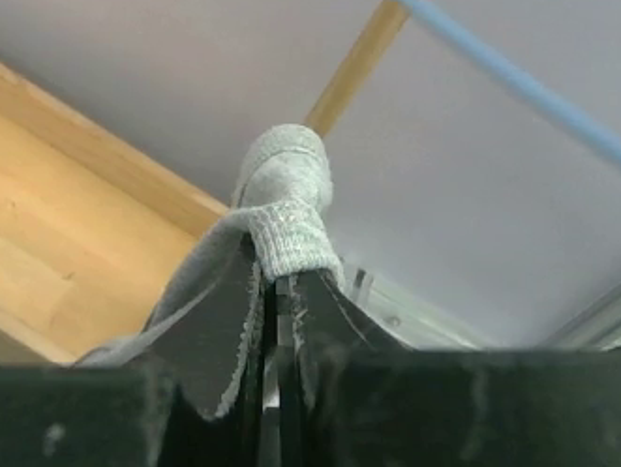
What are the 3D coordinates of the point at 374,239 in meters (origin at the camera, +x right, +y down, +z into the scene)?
(0.068, 0.005, 0.802)

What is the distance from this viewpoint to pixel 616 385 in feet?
0.115

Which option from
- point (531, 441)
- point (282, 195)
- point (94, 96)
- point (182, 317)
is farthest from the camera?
point (94, 96)

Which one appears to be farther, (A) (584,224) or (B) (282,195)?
(A) (584,224)

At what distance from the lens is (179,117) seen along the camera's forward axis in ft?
2.474

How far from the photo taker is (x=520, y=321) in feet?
2.686

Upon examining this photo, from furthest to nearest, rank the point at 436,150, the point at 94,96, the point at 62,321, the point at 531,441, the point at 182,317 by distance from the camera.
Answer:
1. the point at 94,96
2. the point at 436,150
3. the point at 62,321
4. the point at 182,317
5. the point at 531,441

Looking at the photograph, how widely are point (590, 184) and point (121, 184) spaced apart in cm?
45.5

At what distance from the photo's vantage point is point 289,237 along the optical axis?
128 millimetres

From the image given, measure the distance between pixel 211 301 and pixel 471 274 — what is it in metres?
0.713

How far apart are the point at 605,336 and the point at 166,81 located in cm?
51.8

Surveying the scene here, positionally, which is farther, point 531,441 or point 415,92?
point 415,92

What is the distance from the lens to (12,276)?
2.127ft

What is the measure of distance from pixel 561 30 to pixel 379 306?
36.7 centimetres

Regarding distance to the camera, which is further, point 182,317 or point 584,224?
point 584,224

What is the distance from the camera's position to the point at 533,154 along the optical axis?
0.669m

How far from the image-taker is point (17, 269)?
0.654 meters

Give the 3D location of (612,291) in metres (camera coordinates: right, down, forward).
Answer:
(0.302, 0.057, 0.751)

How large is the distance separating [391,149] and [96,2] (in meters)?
0.319

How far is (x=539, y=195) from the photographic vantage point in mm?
699

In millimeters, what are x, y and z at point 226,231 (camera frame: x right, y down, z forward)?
(-16, -1, 141)

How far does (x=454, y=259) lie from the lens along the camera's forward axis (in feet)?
2.581

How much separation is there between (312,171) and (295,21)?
52.9 centimetres
